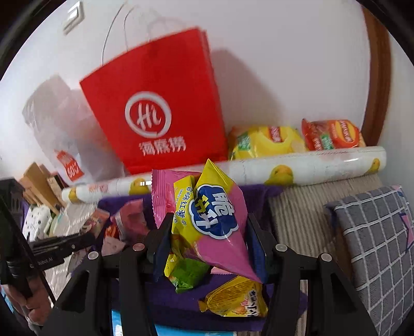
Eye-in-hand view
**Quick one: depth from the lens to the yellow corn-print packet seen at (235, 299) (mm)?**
124 millimeters

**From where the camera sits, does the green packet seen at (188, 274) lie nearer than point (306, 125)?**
Yes

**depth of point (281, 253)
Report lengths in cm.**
7 centimeters

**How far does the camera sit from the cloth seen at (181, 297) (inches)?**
7 inches

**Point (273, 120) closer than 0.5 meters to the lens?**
Yes

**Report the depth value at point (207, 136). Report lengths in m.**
0.26 meters

